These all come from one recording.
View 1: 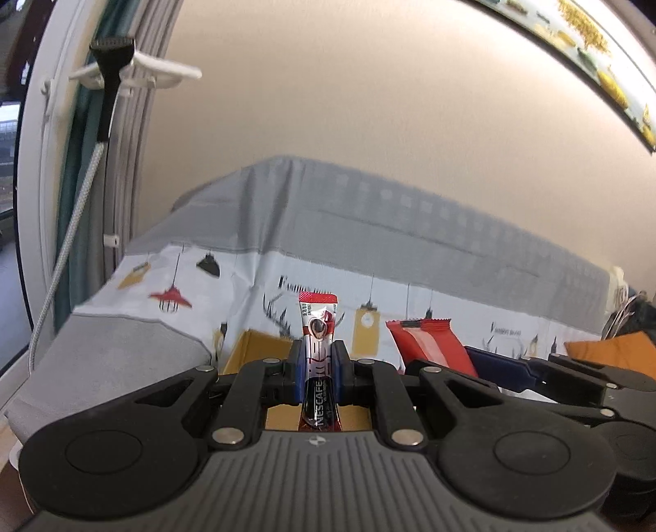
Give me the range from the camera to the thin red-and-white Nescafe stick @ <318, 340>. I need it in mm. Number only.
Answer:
145
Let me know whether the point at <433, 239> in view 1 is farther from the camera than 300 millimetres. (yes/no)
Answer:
yes
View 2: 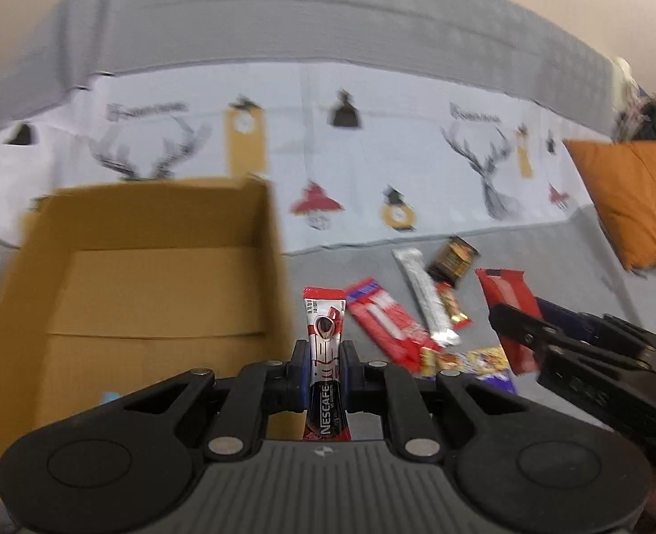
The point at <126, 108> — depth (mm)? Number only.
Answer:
400
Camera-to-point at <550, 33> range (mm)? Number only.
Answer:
559
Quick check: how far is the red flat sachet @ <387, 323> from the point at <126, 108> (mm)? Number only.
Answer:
488
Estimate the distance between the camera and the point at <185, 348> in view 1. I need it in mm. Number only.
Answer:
412
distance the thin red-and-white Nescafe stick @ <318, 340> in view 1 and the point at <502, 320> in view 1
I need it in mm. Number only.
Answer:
839
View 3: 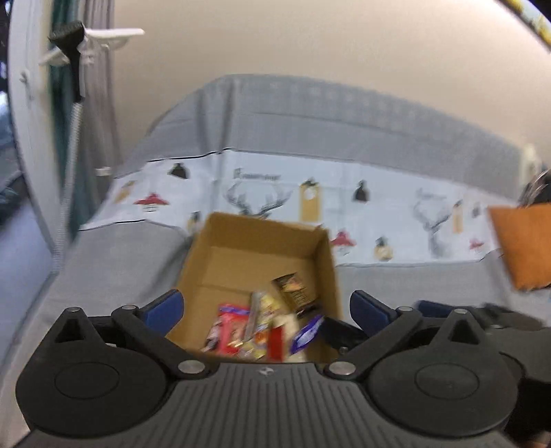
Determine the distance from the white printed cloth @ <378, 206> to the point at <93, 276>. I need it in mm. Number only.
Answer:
763
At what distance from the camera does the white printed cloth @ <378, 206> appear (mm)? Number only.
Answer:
749
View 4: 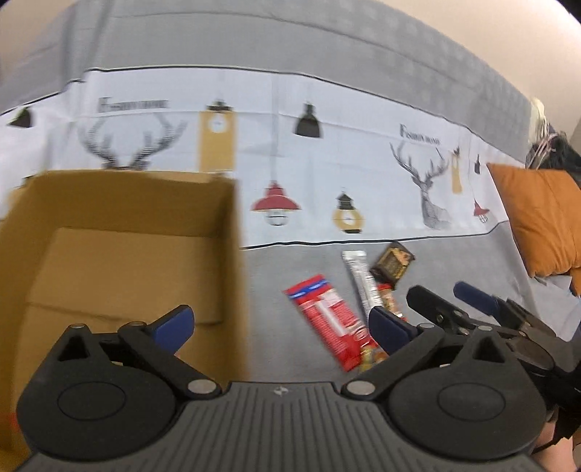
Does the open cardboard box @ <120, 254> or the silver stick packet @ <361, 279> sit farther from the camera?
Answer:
silver stick packet
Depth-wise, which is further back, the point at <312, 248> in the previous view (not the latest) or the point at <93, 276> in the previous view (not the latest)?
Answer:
point at <312, 248> in the previous view (not the latest)
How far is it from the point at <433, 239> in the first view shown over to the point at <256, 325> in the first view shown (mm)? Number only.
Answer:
501
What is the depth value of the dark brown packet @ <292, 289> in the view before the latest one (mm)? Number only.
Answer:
554
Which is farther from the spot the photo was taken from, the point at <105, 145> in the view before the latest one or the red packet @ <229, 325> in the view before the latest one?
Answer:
point at <105, 145> in the view before the latest one
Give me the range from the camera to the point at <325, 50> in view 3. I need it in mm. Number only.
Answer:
718
